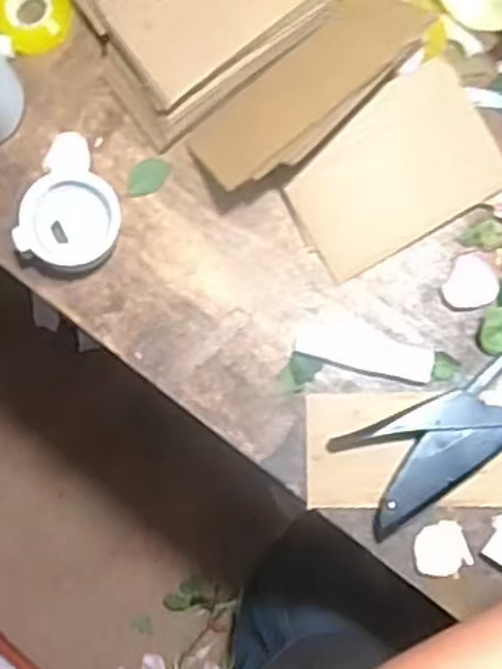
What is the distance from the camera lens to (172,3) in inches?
22.21

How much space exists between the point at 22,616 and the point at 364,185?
1.050m

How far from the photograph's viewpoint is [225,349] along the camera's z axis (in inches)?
22.74

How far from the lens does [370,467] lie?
0.557m

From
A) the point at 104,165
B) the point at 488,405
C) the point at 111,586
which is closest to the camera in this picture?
the point at 488,405

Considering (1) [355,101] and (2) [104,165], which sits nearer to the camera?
(1) [355,101]

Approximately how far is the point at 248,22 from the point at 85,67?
13.0cm

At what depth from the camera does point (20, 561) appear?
4.403 feet

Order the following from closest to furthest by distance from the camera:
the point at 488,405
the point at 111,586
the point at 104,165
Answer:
the point at 488,405 → the point at 104,165 → the point at 111,586

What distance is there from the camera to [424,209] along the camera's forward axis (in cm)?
58.7

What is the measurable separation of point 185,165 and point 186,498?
83.3 cm

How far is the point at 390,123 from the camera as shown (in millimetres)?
582

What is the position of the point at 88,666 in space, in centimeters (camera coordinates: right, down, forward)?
(-27.2, 55.8, 130.1)

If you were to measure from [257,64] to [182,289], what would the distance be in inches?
6.44

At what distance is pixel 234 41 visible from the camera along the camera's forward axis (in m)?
0.567

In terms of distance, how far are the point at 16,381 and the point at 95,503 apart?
0.822 ft

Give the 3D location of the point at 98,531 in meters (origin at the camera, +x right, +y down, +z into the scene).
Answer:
(-0.262, 0.339, 1.352)

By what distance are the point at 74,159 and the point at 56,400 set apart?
83.3cm

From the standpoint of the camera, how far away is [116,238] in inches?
22.59

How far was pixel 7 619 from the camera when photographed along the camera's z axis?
51.56 inches

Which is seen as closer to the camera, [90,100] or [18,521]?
[90,100]

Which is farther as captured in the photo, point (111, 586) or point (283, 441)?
point (111, 586)

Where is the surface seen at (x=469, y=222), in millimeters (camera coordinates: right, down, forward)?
(151, -77, 588)
